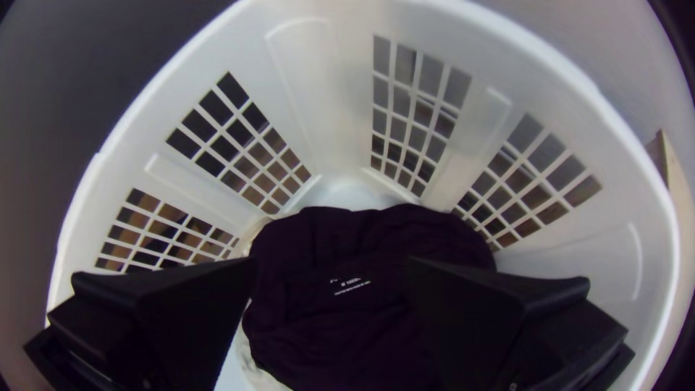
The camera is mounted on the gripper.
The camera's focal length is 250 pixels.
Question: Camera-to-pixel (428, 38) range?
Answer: The camera's distance to pixel (428, 38) comes out to 12.9 cm.

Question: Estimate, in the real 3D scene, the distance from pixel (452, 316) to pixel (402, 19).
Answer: Between pixel (452, 316) and pixel (402, 19), the distance is 16.9 cm.

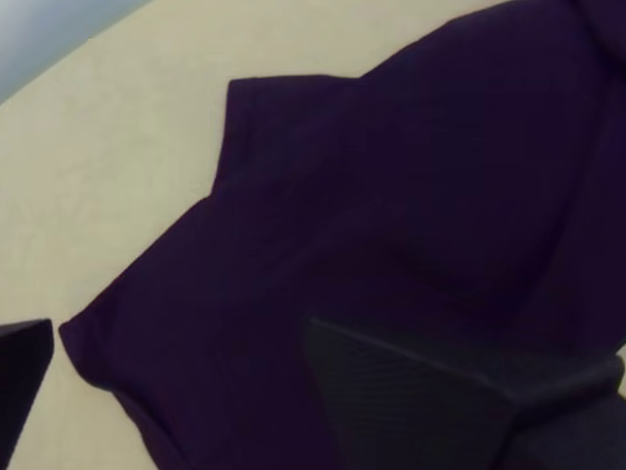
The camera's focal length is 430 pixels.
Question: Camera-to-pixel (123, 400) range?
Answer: The camera's distance to pixel (123, 400) comes out to 22.6 cm.

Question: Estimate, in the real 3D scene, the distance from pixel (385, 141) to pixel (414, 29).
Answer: Between pixel (385, 141) and pixel (414, 29), the distance is 11.1 cm.

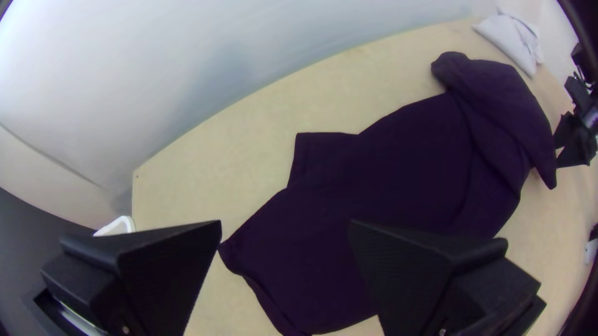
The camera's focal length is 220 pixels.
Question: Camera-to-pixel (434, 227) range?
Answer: The camera's distance to pixel (434, 227) comes out to 20.2 cm.

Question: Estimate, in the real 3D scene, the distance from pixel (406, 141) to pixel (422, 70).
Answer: Between pixel (406, 141) and pixel (422, 70), the distance is 17.7 cm.

